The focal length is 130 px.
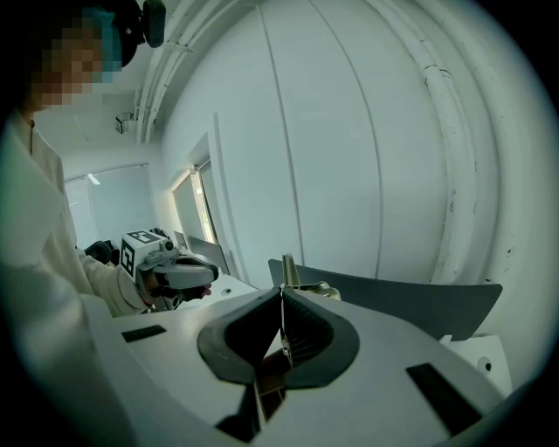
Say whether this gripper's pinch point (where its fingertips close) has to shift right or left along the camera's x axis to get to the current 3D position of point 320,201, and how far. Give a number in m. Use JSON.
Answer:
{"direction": "right", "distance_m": 0.151}

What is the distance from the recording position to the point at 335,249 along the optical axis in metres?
0.476

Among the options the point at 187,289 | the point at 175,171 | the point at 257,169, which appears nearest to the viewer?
the point at 187,289

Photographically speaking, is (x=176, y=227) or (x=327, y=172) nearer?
(x=327, y=172)

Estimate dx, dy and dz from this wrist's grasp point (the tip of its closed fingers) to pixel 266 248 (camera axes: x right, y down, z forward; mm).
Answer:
(-70, 80, 584)

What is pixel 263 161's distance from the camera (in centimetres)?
55.3

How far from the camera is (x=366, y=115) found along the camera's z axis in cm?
29.4

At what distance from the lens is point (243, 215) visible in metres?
0.726

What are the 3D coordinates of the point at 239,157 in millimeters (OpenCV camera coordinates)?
(-216, -344, 626)

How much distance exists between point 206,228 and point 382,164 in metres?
1.689

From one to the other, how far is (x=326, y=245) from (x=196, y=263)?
0.438 m

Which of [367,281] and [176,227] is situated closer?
[367,281]

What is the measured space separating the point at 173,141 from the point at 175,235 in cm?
139.2

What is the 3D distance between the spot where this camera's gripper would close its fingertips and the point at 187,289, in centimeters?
20.9

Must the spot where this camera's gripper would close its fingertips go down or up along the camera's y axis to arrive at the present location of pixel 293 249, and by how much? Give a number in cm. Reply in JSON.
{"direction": "down", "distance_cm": 6.4}

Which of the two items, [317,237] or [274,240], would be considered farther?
[274,240]

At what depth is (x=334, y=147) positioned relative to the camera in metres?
0.382

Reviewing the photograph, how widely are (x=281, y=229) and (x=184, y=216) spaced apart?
1992mm

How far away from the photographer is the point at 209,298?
654 mm

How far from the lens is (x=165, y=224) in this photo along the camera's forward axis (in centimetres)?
197.9

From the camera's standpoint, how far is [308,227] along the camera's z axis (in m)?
0.520

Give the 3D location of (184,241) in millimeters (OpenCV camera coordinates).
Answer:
(-1281, 237, 1513)

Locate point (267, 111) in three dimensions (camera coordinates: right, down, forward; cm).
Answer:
(-5.9, -48.8, 46.8)

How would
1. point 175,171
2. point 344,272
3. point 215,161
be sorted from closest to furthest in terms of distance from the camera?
point 344,272 → point 215,161 → point 175,171

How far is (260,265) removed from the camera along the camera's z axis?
762mm

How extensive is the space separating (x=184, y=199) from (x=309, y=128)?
196.5 centimetres

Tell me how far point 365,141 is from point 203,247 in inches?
46.88
